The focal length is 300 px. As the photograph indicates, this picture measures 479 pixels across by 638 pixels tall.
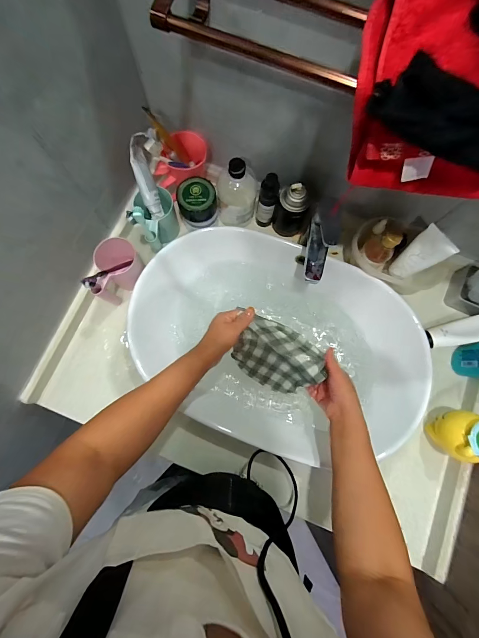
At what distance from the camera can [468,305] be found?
0.615 m

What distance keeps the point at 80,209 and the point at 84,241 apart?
0.199 ft

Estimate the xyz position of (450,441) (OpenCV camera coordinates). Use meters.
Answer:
(0.363, 0.210, 0.510)

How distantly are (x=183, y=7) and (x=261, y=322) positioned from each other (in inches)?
17.25

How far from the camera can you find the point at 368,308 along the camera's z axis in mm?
627

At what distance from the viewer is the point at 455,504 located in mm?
530

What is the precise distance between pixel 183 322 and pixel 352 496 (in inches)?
16.72

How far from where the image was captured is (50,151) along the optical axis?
0.409 m

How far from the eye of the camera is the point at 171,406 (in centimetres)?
41.5

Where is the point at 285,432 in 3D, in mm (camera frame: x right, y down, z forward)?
(88, 220, 572)

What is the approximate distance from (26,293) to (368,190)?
2.129 ft

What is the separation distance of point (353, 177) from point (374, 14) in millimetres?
140

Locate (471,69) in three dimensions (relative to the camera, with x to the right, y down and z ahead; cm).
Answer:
(21.2, -22.8, 27.1)

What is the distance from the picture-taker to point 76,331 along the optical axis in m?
0.607

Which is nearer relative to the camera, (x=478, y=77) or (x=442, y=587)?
(x=478, y=77)

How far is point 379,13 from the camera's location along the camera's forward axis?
0.276 meters

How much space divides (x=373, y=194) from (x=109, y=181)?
51.2 cm

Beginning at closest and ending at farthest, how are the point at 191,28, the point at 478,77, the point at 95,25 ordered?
the point at 478,77 → the point at 191,28 → the point at 95,25

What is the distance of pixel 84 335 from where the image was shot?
605mm

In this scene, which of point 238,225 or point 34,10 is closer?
point 34,10

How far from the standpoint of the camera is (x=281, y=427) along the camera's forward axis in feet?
1.912

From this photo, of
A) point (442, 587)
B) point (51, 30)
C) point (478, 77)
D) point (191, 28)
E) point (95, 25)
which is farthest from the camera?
point (442, 587)

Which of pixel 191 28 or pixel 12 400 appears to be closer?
pixel 191 28
